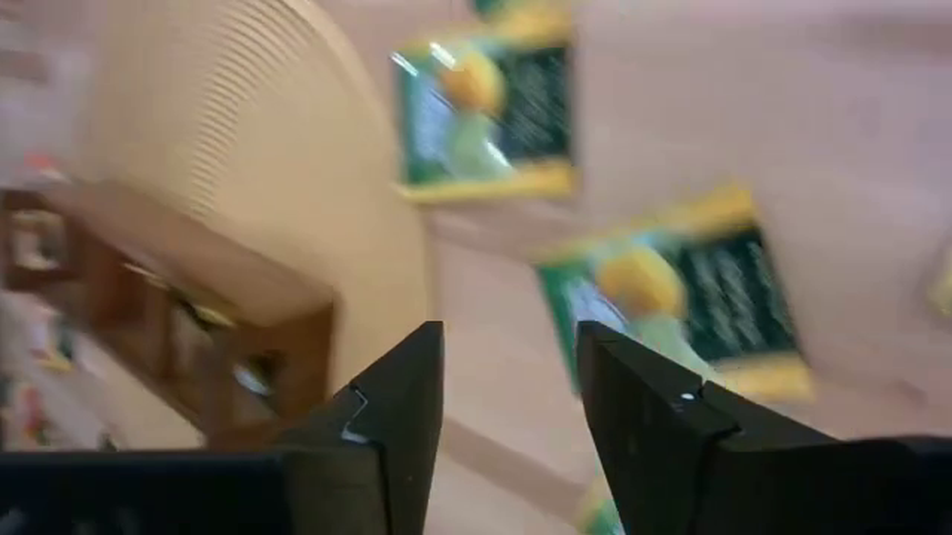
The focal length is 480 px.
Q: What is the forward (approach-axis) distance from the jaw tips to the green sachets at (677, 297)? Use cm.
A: About 4.9 centimeters
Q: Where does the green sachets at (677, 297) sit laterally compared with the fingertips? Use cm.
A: Right by 5.6 centimeters
